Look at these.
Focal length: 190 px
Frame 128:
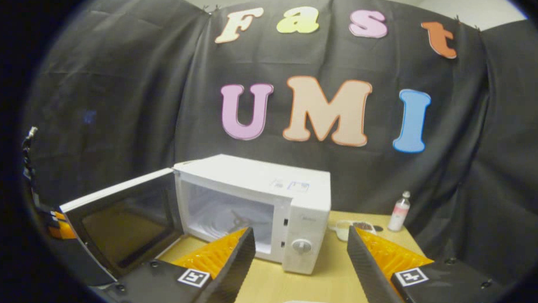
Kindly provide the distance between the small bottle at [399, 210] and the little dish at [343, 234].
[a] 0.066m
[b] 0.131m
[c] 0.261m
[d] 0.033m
[c] 0.261m
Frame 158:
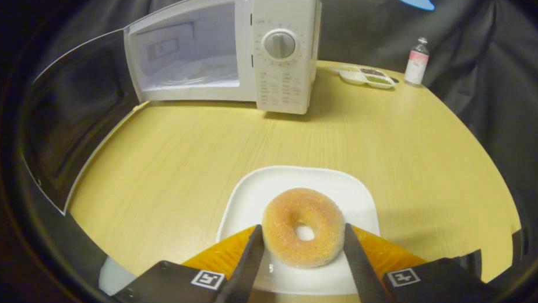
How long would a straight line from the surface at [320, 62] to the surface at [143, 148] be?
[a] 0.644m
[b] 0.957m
[a] 0.644m
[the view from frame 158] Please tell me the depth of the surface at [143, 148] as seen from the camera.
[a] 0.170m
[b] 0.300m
[b] 0.300m
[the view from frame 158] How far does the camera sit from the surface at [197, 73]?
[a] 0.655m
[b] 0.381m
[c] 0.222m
[b] 0.381m
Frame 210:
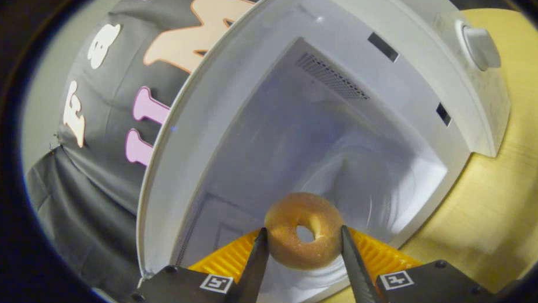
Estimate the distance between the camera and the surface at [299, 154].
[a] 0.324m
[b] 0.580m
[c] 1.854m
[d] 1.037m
[a] 0.324m
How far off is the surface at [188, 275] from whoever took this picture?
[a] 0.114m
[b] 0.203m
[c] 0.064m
[c] 0.064m
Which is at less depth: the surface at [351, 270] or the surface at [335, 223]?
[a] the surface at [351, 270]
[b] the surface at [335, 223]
[a] the surface at [351, 270]
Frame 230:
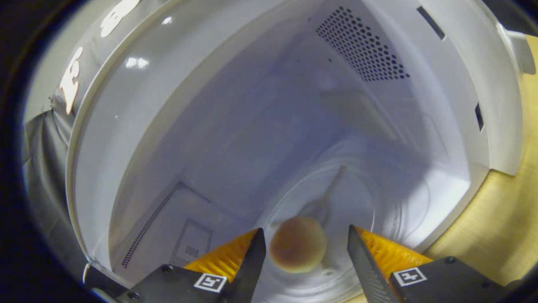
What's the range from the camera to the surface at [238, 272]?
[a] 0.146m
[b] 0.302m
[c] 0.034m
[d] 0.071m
[d] 0.071m
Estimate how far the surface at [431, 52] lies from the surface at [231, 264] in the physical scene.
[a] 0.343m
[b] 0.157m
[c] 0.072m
[b] 0.157m
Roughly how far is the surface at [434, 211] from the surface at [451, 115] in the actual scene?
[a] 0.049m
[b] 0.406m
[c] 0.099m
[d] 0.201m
[c] 0.099m
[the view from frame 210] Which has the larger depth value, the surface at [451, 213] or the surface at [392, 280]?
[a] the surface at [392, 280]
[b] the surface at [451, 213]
[b] the surface at [451, 213]
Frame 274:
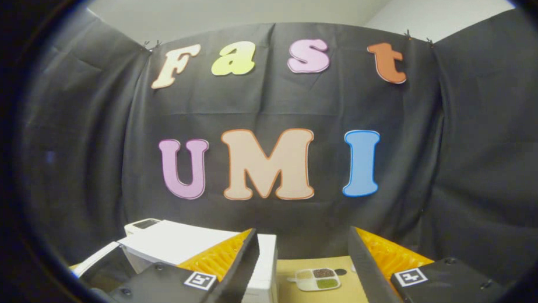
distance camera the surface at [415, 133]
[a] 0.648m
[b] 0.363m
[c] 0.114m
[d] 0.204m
[a] 0.648m
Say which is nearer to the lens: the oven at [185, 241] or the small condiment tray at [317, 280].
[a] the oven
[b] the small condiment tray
[a] the oven
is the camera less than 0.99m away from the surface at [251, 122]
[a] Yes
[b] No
[a] Yes
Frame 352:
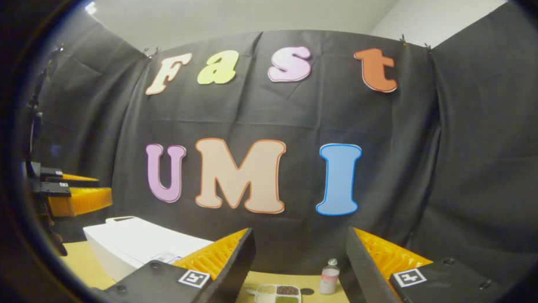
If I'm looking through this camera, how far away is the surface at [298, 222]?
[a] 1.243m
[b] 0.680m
[b] 0.680m
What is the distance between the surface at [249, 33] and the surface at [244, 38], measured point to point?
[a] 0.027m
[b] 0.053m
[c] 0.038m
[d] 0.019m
[b] 0.053m
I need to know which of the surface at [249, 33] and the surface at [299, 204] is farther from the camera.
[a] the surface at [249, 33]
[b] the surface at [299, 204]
[a] the surface at [249, 33]
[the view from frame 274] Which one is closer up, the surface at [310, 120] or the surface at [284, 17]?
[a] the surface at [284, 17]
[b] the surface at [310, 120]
[b] the surface at [310, 120]
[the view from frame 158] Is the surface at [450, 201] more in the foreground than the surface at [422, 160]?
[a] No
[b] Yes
[b] Yes
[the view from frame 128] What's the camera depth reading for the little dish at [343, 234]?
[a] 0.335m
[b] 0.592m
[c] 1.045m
[b] 0.592m
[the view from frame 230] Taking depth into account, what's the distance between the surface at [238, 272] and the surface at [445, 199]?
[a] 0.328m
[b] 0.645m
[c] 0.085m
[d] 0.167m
[d] 0.167m
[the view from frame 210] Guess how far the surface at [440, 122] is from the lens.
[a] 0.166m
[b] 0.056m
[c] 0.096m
[c] 0.096m
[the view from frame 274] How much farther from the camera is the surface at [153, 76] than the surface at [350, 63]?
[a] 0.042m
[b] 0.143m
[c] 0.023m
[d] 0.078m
[b] 0.143m
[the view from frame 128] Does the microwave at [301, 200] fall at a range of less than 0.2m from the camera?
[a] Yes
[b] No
[b] No
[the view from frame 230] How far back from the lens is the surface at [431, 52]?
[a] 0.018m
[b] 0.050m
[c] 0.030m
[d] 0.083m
[b] 0.050m
